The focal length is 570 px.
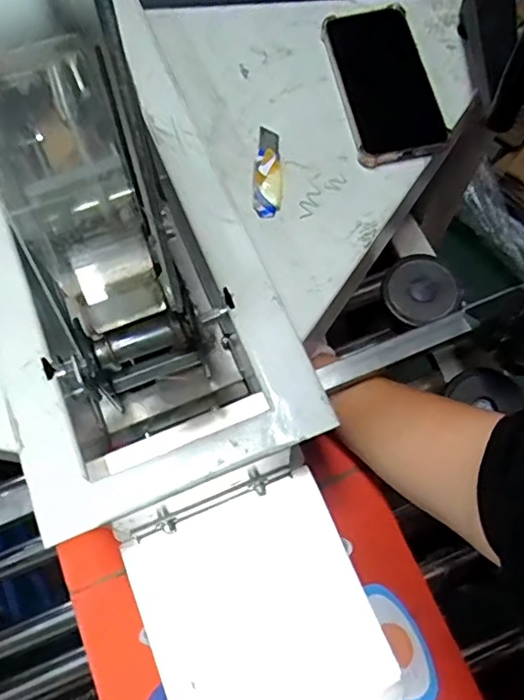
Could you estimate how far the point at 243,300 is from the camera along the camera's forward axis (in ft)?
1.40

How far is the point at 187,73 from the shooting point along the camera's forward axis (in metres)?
0.54

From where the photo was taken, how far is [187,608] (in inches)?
17.60

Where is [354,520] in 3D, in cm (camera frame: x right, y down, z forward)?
(8.4, 15.4, 51.0)

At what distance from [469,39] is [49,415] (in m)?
0.49

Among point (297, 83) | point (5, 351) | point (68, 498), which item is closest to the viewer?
point (68, 498)

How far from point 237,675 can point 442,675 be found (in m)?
0.17

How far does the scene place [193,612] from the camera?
447mm

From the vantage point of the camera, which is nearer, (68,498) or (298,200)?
(68,498)

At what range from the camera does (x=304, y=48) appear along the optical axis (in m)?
0.56

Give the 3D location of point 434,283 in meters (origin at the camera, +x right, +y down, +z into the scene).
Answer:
(0.163, -0.062, 0.543)

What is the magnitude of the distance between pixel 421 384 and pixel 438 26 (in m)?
0.36

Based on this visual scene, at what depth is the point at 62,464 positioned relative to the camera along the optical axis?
38.6cm

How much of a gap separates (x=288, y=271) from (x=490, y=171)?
1037 millimetres

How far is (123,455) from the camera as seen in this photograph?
1.516 feet

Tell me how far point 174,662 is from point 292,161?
0.42 metres

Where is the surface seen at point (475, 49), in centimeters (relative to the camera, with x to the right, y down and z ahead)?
(19.2, -26.9, 52.7)

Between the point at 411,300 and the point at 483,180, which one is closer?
the point at 411,300

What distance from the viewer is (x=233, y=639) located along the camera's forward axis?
1.451 feet

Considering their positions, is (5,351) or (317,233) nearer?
(5,351)

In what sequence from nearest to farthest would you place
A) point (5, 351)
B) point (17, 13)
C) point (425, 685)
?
point (17, 13) < point (5, 351) < point (425, 685)

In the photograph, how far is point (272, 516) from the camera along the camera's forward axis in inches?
18.73

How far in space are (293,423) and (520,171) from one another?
1134mm
